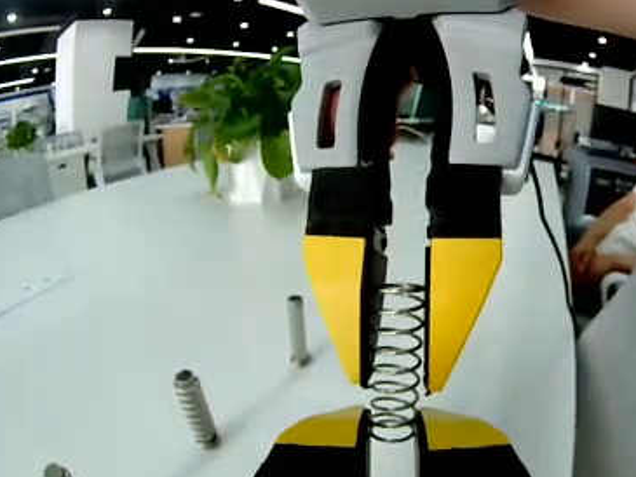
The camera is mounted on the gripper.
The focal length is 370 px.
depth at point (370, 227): 115 millimetres
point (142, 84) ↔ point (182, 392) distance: 4013 millimetres
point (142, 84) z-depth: 3336 millimetres
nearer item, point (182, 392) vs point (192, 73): Point (182, 392)
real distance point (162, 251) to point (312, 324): 292 millimetres
